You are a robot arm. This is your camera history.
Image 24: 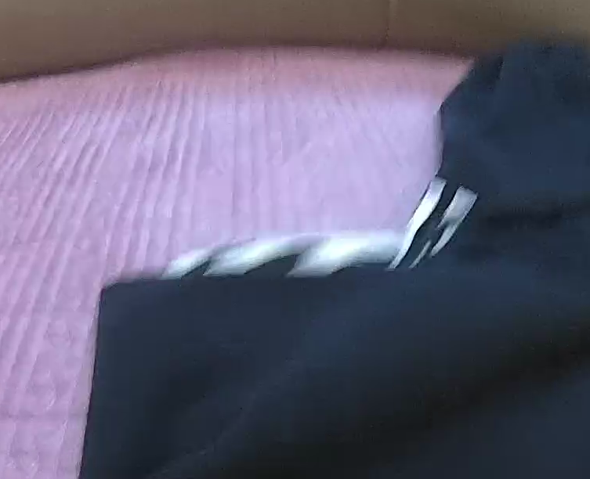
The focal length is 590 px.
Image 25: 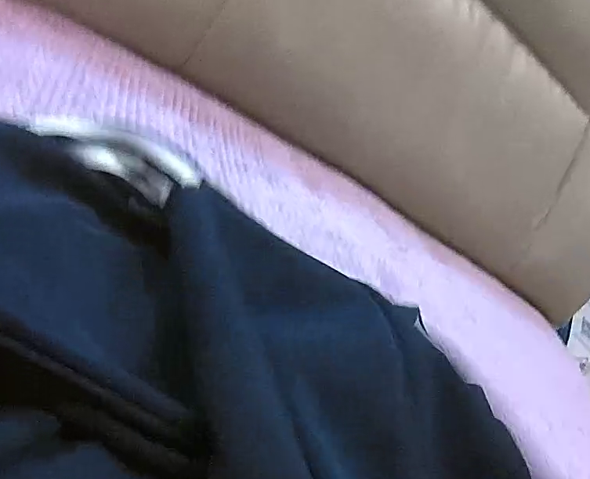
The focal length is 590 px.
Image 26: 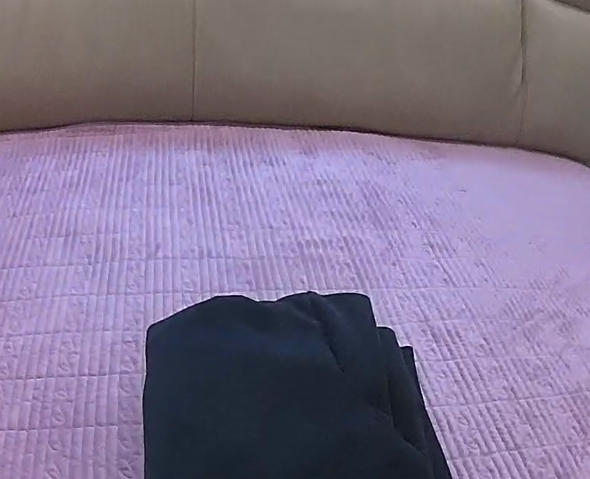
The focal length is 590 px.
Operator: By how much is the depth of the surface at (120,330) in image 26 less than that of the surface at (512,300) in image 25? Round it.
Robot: 33 cm
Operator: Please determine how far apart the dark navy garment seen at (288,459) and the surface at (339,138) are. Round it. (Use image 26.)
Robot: 75 cm
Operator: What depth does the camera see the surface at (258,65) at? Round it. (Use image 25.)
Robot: 73 cm
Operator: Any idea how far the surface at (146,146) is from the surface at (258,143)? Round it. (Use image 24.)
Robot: 8 cm
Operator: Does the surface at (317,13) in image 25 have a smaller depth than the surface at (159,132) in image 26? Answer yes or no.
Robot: Yes
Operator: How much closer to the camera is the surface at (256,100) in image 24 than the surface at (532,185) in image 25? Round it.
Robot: 50 cm
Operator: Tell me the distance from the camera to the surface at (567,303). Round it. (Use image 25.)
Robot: 112 cm
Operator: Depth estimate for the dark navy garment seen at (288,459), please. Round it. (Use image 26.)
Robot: 40 cm
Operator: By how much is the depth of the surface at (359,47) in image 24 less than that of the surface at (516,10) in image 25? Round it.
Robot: 27 cm
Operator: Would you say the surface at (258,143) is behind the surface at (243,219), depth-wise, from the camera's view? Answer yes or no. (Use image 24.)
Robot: Yes
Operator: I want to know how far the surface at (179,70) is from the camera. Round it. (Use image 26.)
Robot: 98 cm
